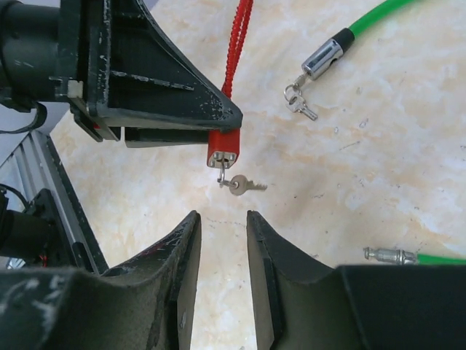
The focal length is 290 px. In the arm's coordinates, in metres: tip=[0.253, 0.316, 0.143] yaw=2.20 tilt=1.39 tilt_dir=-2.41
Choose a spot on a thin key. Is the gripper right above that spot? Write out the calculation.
Thin key: at (296, 103)
Spot straight below the gripper: (295, 261)
Gap right in the image ≈ 0.021 m
Gap up in the image ≈ 0.163 m
Image right, in the arm's axes = (cos(yaw), sin(yaw)) = (cos(2.20), sin(2.20)) = (-0.589, 0.808)
Image up, in the arm's axes = (-sin(yaw), cos(yaw)) = (-0.808, -0.589)
Move = gap right × image right + gap up × image up = 0.021 × (-0.589, 0.808) + 0.163 × (-0.808, -0.589) = (-0.144, -0.079) m
Target = tip + move = (0.253, 0.316) + (-0.144, -0.079) = (0.109, 0.237) m
Length of the move = √((-0.144)² + (-0.079)²) = 0.164 m
Lined up (within 0.02 m)? 0.164 ≥ 0.02, so no
